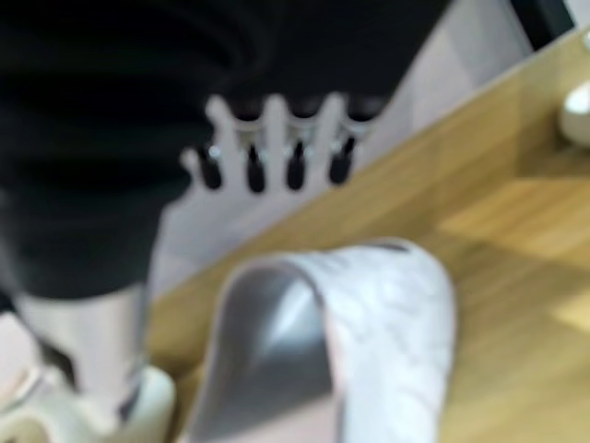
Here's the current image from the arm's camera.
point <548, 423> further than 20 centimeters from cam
No.
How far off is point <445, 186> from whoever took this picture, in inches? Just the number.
9.3
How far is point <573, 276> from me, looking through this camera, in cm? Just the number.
12.7
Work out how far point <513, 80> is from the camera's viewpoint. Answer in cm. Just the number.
22.3
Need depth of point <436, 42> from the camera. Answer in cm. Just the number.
26.7
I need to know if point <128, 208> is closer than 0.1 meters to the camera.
Yes.
